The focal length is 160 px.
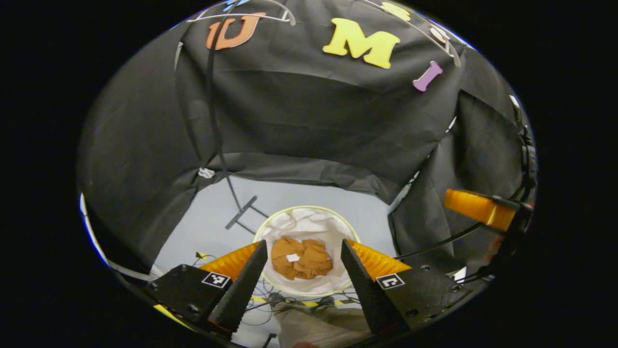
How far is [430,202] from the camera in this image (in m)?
0.752

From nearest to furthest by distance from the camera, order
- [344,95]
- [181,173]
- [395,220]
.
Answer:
[344,95] → [181,173] → [395,220]

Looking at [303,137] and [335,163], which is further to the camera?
[335,163]

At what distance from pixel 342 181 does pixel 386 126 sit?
58.2 cm

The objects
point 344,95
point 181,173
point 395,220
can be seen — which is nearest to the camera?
point 344,95

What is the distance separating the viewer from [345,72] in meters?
0.540

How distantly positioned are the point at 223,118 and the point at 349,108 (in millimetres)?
699

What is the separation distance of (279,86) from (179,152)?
758 mm

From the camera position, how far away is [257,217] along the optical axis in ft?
3.323

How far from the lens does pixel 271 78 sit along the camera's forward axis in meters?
0.562

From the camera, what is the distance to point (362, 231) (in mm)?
1113

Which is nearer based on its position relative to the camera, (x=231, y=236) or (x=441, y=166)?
(x=441, y=166)

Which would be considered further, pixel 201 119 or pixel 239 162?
pixel 239 162

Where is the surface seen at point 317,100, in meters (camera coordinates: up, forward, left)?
(0.419, 0.664, -0.042)

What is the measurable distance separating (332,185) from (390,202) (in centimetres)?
54.4

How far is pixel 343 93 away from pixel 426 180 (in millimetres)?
791

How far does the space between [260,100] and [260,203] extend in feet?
2.602

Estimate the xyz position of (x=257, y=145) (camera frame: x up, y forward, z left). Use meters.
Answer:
(0.221, 0.905, 0.322)

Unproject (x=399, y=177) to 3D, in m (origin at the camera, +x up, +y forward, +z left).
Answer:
(-0.008, 0.967, -0.646)

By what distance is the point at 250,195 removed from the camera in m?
1.112

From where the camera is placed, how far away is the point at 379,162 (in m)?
0.937

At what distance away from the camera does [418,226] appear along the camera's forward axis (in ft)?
2.753

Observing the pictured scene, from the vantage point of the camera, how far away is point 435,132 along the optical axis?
650 millimetres
